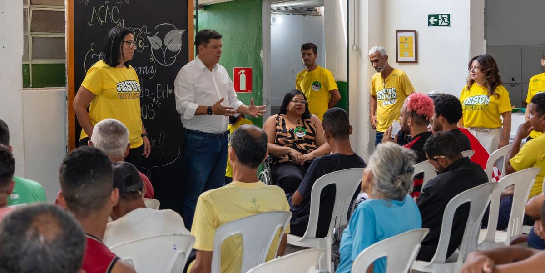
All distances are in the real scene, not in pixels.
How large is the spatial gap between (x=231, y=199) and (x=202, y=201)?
146 mm

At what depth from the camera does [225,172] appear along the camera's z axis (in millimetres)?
5359

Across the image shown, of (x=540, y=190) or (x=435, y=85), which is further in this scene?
(x=435, y=85)

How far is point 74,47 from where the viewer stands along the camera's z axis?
4.58m

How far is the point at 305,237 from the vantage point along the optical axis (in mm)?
3879

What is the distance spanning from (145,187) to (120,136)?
1.19 feet

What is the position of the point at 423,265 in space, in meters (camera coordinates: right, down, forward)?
(0.86, 0.74, 3.35)

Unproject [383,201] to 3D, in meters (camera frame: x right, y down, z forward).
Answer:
(0.51, 0.30, 2.67)

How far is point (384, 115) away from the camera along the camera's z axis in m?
6.95

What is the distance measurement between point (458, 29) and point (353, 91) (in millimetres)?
1562

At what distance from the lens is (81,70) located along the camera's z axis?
4.61 m

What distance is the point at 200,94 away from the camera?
5074mm

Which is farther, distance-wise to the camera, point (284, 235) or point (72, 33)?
point (72, 33)

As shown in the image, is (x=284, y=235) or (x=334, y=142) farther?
(x=334, y=142)

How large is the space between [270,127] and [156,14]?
1.43 m

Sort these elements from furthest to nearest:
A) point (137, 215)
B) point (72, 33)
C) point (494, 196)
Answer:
1. point (72, 33)
2. point (494, 196)
3. point (137, 215)

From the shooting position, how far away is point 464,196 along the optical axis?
10.5 ft

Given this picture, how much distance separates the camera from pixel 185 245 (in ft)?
7.80

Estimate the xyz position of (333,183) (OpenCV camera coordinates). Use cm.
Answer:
(40, 31, 384)

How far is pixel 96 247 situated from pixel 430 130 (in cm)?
392

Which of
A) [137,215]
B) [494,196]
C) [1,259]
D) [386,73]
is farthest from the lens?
[386,73]

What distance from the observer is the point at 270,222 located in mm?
2730

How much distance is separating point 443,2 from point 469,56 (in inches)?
30.6
